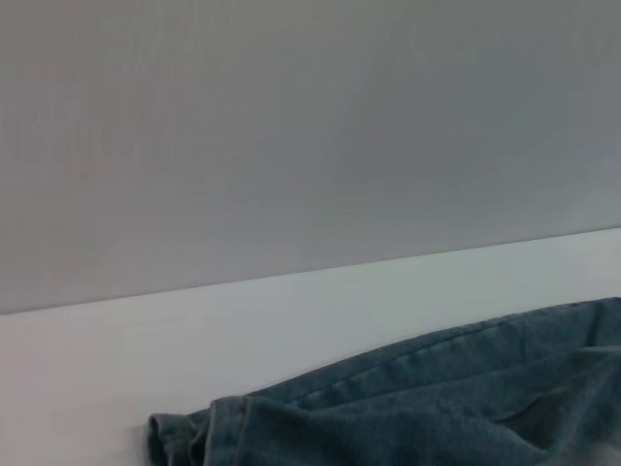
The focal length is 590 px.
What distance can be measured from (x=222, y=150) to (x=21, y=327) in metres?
0.14

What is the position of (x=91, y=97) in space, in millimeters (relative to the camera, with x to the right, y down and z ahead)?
(-90, -59, 253)

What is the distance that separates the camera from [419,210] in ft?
1.35

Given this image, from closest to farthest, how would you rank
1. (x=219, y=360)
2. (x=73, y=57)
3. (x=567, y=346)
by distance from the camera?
(x=73, y=57), (x=219, y=360), (x=567, y=346)

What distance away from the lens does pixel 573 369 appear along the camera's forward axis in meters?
0.39

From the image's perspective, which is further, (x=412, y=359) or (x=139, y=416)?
(x=412, y=359)

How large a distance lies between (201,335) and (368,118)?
0.508ft

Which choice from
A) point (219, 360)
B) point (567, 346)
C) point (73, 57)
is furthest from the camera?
point (567, 346)

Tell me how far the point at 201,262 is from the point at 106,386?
90 millimetres

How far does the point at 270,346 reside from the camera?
1.142 ft

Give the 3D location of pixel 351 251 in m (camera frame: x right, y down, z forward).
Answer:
(0.033, 0.011, 0.413)

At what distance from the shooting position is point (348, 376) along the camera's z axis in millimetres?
339

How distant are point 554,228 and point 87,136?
398 mm

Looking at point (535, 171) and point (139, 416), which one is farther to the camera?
point (535, 171)

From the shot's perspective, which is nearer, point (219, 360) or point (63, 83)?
point (63, 83)

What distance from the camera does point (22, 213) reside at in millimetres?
280

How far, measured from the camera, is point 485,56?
0.33 meters

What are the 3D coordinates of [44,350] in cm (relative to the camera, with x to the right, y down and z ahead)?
(-13.4, 5.9, 30.7)

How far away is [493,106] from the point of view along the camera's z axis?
362 mm

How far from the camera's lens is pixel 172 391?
306 mm

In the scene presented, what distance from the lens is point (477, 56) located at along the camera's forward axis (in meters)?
0.33

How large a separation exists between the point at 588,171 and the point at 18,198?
404mm

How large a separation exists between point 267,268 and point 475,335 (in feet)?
0.48
